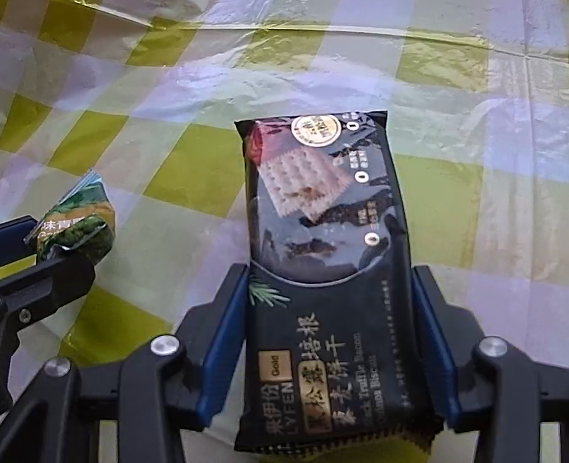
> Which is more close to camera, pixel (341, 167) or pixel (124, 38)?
pixel (341, 167)
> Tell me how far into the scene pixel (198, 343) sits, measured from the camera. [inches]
roughly 3.4 inches
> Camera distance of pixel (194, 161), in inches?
roughly 8.1 inches
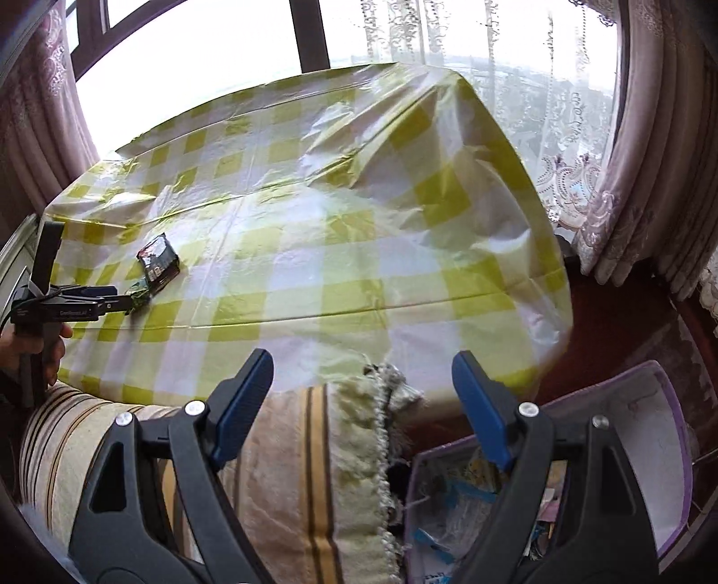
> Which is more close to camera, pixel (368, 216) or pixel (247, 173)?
pixel (368, 216)
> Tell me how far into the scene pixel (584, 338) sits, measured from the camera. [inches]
roughly 32.1 inches
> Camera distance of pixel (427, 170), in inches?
roughly 11.4 inches
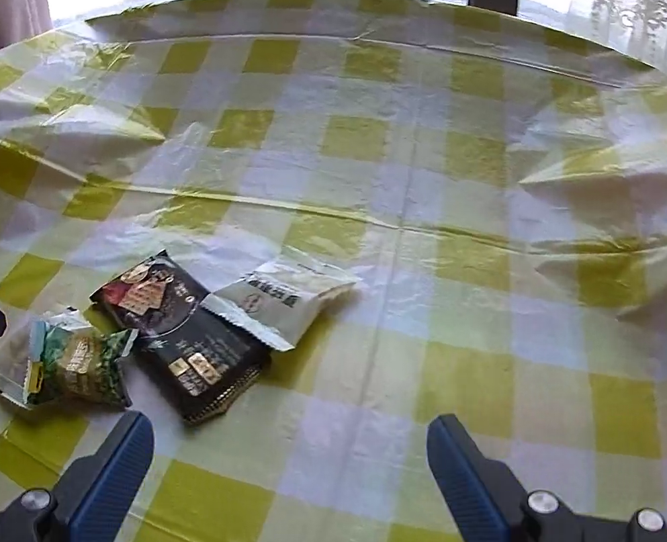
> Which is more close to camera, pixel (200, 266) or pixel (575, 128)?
pixel (200, 266)
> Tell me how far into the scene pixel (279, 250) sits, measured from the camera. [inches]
roughly 11.7 inches
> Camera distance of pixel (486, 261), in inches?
roughly 11.4 inches
